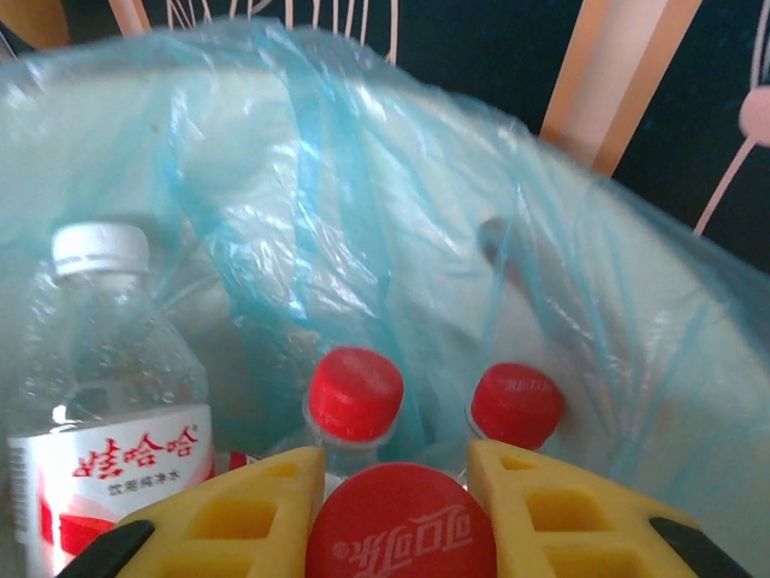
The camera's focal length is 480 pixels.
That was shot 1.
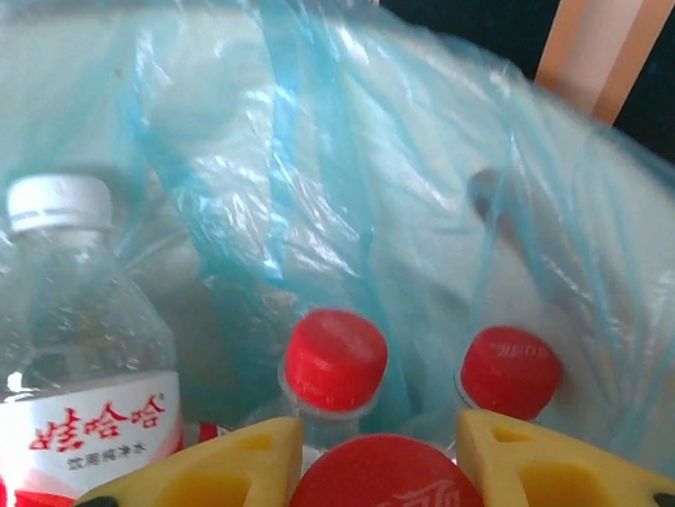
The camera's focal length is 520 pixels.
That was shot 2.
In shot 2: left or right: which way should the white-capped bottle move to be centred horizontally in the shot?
right
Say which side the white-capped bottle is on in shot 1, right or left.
left
